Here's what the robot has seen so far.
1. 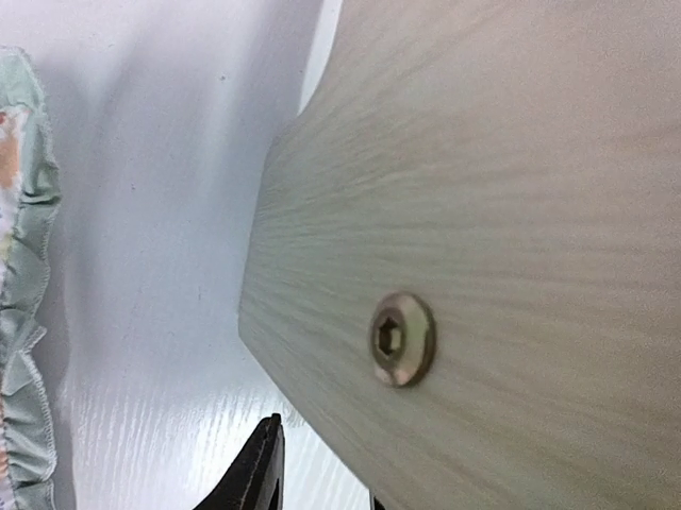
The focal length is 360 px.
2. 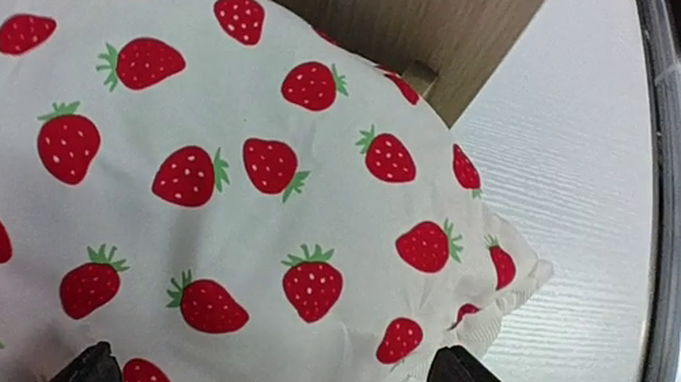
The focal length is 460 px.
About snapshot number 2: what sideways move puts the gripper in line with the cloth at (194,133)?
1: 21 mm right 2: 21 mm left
2
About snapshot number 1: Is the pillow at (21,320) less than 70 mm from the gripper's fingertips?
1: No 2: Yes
1
